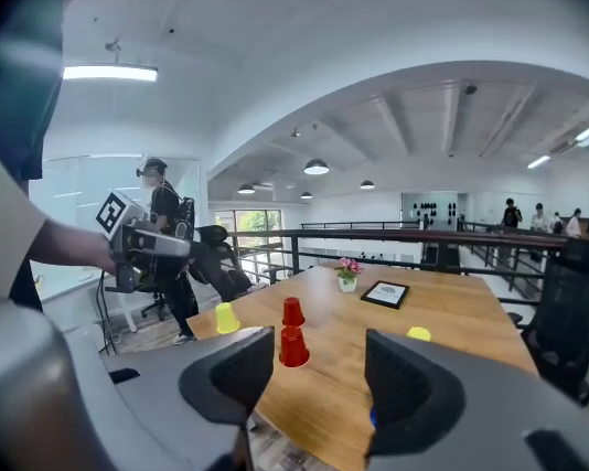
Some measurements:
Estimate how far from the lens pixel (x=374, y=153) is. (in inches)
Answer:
Pixel (x=374, y=153) sits about 197.5 in away.
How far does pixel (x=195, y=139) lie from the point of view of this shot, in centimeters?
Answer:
269.2 cm, roughly.
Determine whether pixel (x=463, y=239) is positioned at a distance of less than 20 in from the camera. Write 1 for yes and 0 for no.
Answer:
0
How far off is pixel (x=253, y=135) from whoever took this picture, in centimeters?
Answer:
Maybe 192.0 cm.
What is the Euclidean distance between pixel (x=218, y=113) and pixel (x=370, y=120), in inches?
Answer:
approx 132.4 in
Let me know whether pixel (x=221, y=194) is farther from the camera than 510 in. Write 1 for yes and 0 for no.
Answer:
0
